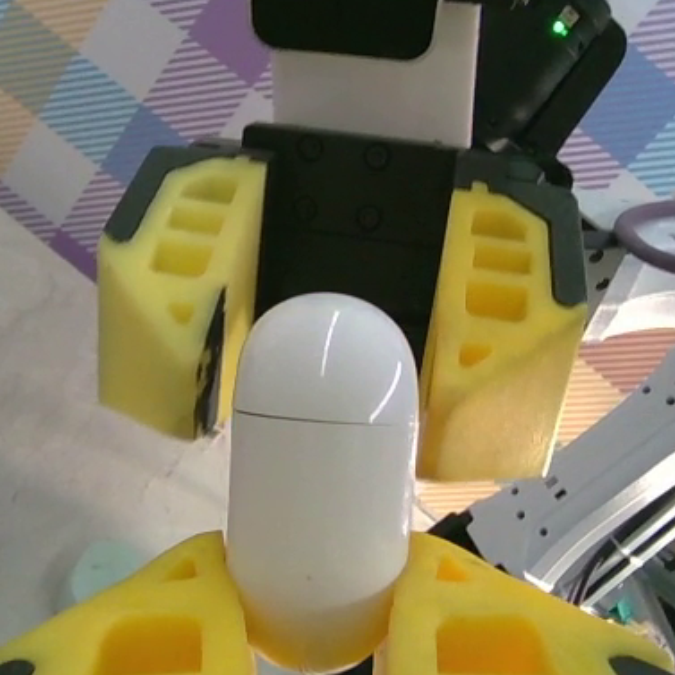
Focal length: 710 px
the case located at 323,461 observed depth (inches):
3
